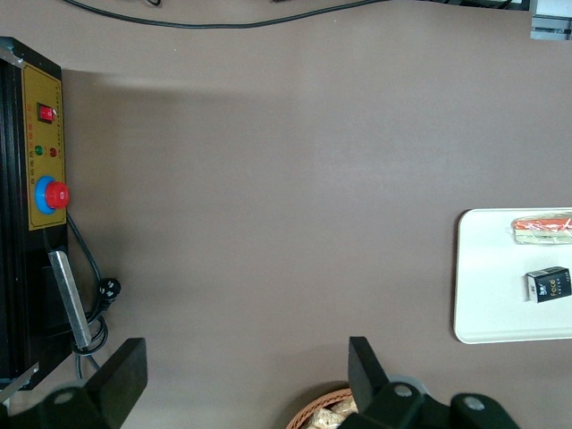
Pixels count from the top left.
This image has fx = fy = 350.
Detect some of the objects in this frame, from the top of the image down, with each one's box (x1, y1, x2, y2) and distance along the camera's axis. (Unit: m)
1. black control box: [0, 38, 72, 389], 0.457 m
2. white tray: [454, 207, 572, 344], 0.656 m
3. wrapped snack: [512, 212, 572, 244], 0.630 m
4. small black box: [526, 266, 572, 303], 0.630 m
5. brown wicker basket: [286, 389, 352, 429], 0.607 m
6. wrapped snack: [332, 398, 358, 417], 0.604 m

